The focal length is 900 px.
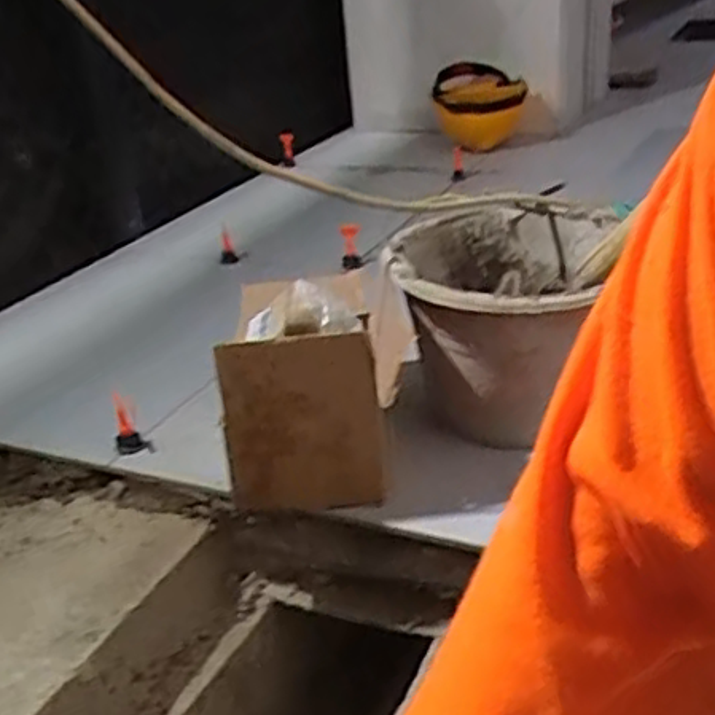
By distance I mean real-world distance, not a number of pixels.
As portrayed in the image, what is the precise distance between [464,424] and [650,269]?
0.753m

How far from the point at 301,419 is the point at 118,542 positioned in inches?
10.15

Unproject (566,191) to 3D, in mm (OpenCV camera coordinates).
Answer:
(455, -361, 1948)

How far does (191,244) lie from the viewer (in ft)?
6.112

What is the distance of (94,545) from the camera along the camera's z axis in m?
0.952

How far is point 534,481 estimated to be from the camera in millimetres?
288

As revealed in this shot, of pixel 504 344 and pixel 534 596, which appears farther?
pixel 504 344

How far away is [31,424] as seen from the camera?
54.74 inches

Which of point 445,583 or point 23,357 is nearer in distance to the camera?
point 445,583

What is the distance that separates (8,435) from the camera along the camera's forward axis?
1.388 metres

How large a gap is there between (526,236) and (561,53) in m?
1.280

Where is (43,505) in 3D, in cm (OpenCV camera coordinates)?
(-35.6, 16.8, 102.1)

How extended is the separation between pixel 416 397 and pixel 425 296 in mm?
184

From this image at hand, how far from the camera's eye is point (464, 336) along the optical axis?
2.869 ft

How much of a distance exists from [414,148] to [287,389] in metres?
1.481

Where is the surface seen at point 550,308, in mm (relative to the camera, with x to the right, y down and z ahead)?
(182, -47, 845)

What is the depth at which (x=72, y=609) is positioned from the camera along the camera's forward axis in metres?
0.855

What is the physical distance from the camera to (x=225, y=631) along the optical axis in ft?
3.188

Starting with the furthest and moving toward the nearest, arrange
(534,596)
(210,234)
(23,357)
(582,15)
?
(582,15) → (210,234) → (23,357) → (534,596)

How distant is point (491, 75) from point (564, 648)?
2102 millimetres

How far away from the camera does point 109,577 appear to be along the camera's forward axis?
89.6 cm

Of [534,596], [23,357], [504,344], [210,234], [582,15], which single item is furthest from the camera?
[582,15]

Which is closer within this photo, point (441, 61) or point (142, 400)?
point (142, 400)
